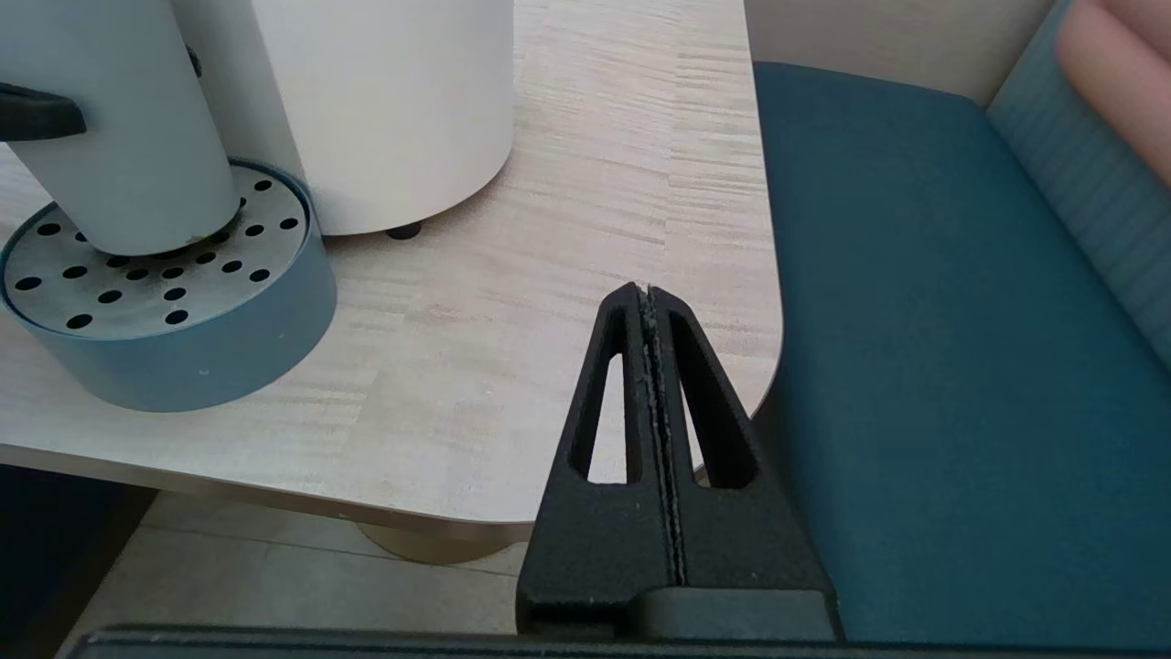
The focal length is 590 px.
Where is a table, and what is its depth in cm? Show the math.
Pixel: (586, 211)
Edge pixels: (94, 475), (761, 143)
Apparent size = sqrt((761 - 94)**2 + (475 - 143)**2) = 745 px
Actual size ~ 42.0 cm
Depth = focal length * actual size / apparent size = 590 * 42.0 / 745 = 33.3 cm
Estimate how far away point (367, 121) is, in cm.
27.1
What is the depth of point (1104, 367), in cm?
69.9
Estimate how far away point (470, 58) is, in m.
0.289
